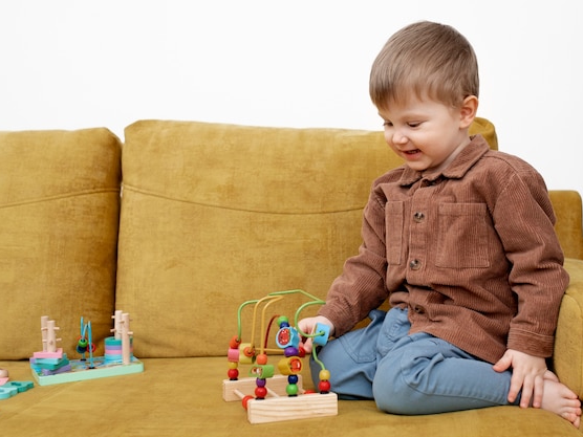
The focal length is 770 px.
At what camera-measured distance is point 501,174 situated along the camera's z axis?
4.49 ft

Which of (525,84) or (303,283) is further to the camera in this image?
(525,84)

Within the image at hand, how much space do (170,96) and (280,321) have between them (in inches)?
44.1

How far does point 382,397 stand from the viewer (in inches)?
50.8

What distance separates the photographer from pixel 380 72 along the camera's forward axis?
1.42 metres

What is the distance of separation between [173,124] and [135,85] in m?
0.44

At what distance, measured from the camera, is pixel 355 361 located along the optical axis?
1.46 m

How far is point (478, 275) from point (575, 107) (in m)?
1.01

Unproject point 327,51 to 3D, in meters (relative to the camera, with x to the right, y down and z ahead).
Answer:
(0.11, -0.49, 2.23)

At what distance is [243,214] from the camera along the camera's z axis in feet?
5.81

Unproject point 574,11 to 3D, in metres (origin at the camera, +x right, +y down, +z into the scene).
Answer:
(0.80, -0.59, 2.17)

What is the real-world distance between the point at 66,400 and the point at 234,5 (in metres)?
1.31

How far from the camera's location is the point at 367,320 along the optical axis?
1.73m

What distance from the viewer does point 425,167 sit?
1.47 metres

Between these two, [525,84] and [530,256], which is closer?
[530,256]

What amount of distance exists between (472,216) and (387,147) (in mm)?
443

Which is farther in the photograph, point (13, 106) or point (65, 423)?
point (13, 106)

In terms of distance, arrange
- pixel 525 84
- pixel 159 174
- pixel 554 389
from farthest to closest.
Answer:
pixel 525 84, pixel 159 174, pixel 554 389

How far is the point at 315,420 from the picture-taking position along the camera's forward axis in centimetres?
123

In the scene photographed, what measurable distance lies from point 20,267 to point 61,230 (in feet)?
0.41

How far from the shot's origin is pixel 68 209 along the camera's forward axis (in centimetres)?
181

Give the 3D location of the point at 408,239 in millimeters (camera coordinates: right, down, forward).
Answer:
(226, 41, 1480)

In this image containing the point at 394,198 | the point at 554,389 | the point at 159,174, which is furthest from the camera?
the point at 159,174
